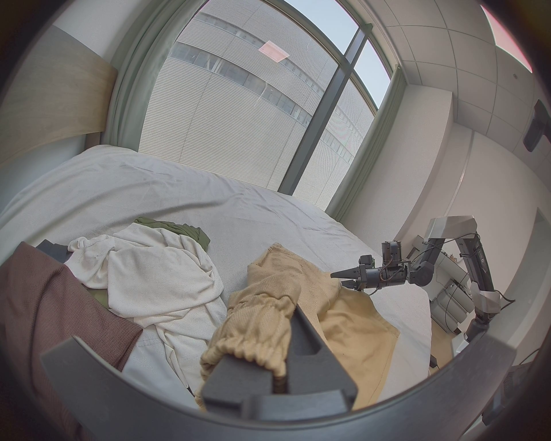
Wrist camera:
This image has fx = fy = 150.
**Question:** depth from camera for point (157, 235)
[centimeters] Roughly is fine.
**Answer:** 24 cm.

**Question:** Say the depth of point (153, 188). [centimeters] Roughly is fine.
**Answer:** 42 cm.

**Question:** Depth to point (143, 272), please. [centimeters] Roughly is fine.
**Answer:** 16 cm.

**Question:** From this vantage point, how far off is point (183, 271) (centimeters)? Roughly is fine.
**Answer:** 20 cm.

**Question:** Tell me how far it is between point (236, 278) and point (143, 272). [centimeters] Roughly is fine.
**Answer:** 18 cm.

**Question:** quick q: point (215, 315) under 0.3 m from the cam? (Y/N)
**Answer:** Y.

